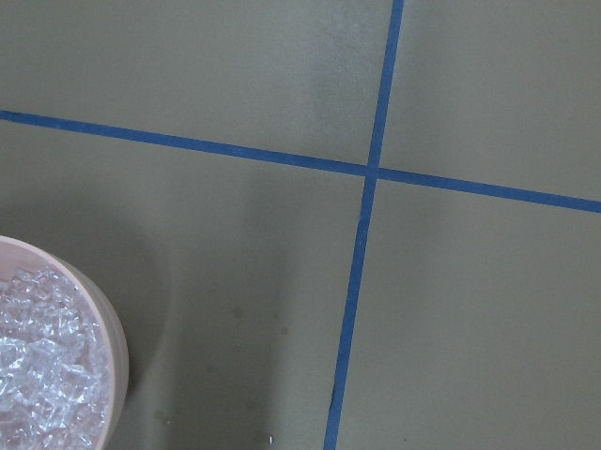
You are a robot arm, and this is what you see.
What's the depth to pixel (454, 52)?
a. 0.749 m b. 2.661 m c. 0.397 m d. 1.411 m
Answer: c. 0.397 m
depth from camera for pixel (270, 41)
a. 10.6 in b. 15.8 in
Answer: b. 15.8 in
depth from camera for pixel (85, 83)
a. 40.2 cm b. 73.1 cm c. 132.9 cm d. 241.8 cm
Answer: a. 40.2 cm
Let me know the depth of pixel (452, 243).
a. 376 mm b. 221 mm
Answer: a. 376 mm
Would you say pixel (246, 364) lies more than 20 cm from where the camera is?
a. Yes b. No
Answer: a. Yes
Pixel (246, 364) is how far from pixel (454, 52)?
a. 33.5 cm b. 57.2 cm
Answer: a. 33.5 cm
